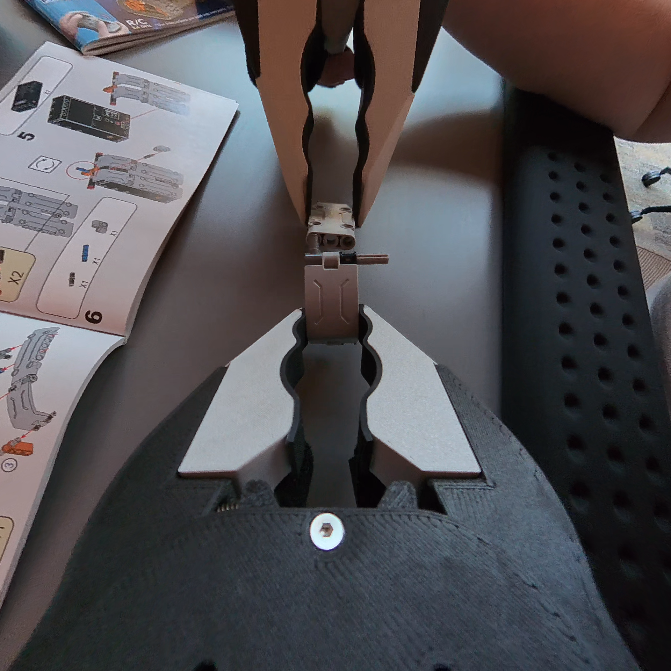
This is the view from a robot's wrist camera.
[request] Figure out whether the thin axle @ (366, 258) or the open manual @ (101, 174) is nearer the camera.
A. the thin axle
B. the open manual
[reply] A.
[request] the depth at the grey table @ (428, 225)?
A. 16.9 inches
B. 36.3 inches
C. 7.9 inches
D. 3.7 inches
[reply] C.
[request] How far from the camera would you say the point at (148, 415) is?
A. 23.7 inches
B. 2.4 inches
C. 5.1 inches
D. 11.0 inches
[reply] C.
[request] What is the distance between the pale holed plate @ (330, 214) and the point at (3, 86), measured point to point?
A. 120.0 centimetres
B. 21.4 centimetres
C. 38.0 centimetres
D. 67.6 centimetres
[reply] B.
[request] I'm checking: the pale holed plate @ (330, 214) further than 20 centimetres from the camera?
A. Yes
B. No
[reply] B.
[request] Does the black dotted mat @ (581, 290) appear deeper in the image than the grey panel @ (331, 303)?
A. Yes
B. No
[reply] A.
